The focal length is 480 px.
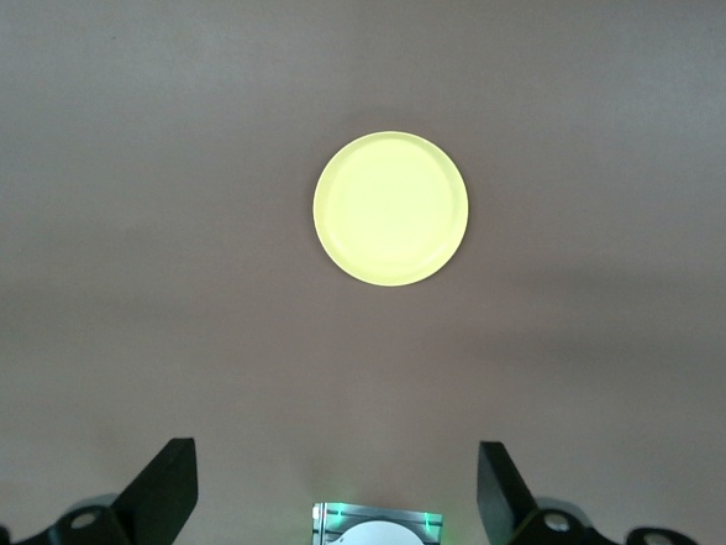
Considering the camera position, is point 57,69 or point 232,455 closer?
point 57,69

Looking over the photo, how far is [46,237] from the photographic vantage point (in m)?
0.632

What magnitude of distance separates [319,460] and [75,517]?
611 mm

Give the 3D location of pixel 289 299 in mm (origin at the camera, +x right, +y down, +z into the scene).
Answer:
(-95, 35, 624)

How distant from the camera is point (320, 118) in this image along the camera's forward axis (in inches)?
22.29

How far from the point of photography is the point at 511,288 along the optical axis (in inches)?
23.46

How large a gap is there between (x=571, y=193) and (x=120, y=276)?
0.581m

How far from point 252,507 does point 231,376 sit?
215mm

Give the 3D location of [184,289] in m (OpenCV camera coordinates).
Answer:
(-0.234, 0.023, 0.633)

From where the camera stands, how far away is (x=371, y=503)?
2.267 feet

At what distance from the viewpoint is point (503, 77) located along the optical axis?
1.766 ft

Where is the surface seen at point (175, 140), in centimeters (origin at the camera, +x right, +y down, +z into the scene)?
(-22.7, -16.1, 58.7)

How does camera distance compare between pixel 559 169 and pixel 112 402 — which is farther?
pixel 112 402

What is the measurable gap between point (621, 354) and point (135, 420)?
676mm

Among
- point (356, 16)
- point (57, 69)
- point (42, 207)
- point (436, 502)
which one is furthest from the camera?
point (436, 502)

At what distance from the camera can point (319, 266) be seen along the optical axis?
610 millimetres

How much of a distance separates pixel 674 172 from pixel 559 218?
5.47 inches

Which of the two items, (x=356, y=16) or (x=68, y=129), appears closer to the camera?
(x=356, y=16)

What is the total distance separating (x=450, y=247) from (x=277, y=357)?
0.894ft

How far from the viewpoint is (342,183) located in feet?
1.894

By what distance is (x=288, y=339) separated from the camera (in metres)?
0.638

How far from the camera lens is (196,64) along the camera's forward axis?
56.3cm

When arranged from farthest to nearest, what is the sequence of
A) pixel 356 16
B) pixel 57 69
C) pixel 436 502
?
1. pixel 436 502
2. pixel 57 69
3. pixel 356 16
